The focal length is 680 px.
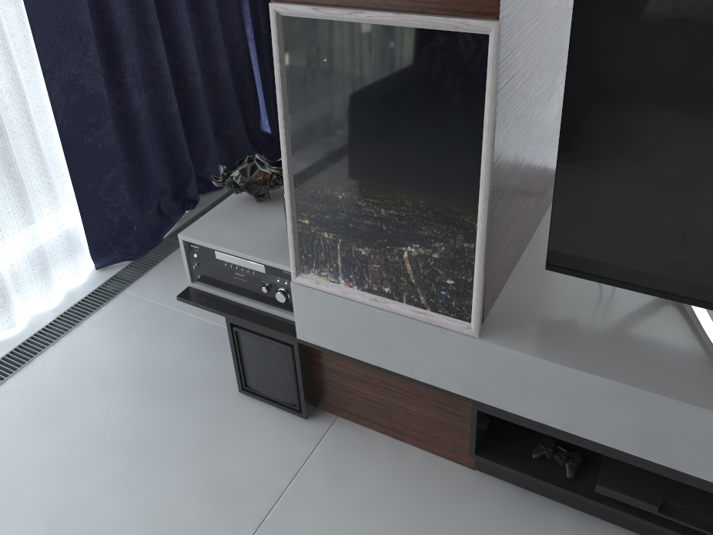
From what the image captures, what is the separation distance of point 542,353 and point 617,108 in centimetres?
54

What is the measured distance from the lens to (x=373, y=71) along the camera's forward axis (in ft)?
4.43

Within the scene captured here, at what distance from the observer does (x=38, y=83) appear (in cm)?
229

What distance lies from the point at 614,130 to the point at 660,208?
0.19 meters

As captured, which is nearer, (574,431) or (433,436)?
(574,431)

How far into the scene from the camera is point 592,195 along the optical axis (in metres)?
1.45

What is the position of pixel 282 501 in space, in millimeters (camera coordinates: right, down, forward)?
(-193, 603, 1833)

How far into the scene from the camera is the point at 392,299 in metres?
1.63

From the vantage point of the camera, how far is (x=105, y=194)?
265cm

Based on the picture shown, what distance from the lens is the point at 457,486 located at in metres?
1.84

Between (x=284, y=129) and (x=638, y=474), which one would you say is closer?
(x=284, y=129)

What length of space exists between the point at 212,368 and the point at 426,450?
75 centimetres

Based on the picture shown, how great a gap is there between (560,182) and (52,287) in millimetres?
1925

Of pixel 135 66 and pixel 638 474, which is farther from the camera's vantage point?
pixel 135 66

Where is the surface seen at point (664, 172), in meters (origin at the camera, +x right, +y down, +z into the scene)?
(0.61, -0.19, 1.35)

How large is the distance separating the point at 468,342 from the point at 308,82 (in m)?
0.68

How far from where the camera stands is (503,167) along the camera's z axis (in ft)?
4.71

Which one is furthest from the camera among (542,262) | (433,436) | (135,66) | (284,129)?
(135,66)

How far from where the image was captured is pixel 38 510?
1.84 m

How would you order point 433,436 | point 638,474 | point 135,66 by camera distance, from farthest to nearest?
point 135,66 → point 433,436 → point 638,474

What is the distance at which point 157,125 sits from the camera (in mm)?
2826

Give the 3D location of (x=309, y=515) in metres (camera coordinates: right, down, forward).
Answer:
(-0.12, 0.62, 1.80)

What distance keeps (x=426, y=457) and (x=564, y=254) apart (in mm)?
714
